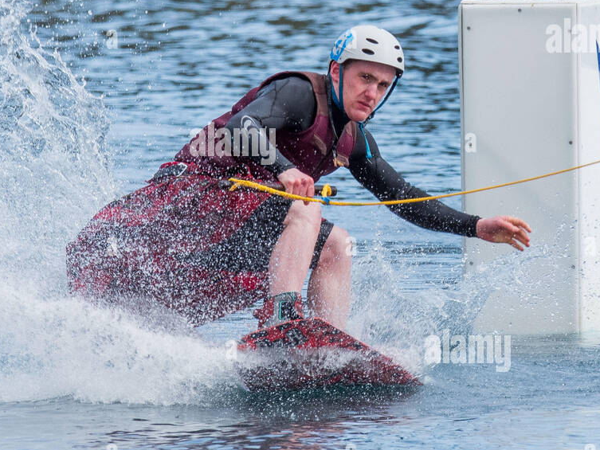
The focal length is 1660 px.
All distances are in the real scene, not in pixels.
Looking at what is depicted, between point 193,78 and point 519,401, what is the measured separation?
1039cm

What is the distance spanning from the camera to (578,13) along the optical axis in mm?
7601

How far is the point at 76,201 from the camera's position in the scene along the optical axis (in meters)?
8.61

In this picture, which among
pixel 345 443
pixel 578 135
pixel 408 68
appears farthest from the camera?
pixel 408 68

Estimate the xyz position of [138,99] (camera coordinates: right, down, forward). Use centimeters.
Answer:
(-153, -119, 1564)

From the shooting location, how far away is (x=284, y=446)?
6356 mm

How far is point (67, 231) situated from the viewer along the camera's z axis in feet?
27.9

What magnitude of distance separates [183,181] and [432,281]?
7.82ft

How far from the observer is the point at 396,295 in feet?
26.1

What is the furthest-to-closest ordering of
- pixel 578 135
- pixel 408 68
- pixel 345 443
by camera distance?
pixel 408 68
pixel 578 135
pixel 345 443

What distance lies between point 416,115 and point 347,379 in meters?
8.27

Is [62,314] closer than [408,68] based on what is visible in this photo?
Yes

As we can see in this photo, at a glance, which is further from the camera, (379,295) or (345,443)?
(379,295)

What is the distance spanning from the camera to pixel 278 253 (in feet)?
22.7

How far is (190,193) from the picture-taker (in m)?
7.25

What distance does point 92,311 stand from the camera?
7.30 m

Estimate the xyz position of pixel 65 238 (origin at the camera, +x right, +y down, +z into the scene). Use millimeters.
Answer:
(-1199, 70, 8455)

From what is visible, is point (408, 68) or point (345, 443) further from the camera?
point (408, 68)

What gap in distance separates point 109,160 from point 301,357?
2.45 meters

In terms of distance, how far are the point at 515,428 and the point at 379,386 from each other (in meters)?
0.83

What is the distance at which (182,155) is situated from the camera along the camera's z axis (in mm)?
7374

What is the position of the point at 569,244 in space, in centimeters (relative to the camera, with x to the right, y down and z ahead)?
(127, 9, 790)

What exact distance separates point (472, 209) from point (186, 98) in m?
8.03
